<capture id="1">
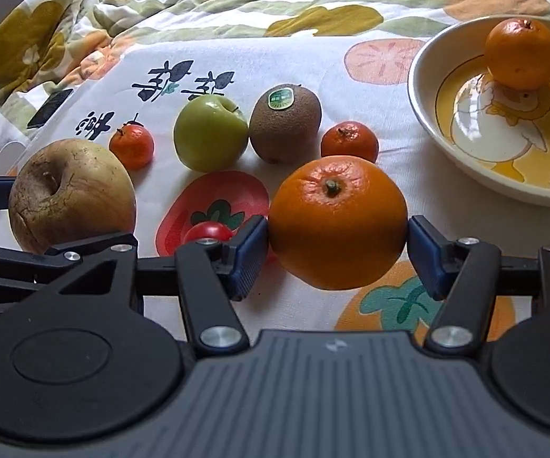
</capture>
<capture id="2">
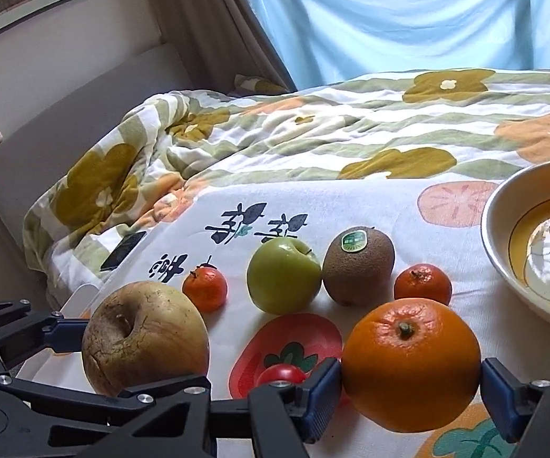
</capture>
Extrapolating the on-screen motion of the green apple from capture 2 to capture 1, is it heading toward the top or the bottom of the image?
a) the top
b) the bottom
a)
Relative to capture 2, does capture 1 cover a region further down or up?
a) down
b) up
a)
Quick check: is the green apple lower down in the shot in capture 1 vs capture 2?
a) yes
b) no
b)
